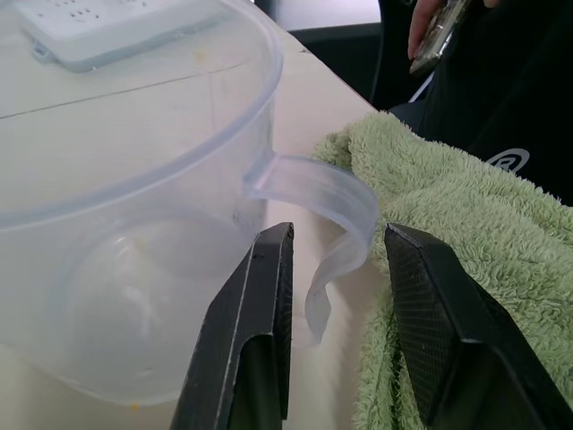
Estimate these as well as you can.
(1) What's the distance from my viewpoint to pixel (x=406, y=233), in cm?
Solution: 9.8 cm.
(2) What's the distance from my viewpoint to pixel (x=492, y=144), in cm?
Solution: 34.8 cm.
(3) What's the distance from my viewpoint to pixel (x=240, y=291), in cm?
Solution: 6.7 cm.
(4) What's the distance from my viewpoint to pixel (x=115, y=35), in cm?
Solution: 27.0 cm.
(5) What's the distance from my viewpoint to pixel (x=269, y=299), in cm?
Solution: 6.5 cm.
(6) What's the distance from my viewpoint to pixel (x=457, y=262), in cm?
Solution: 7.6 cm.
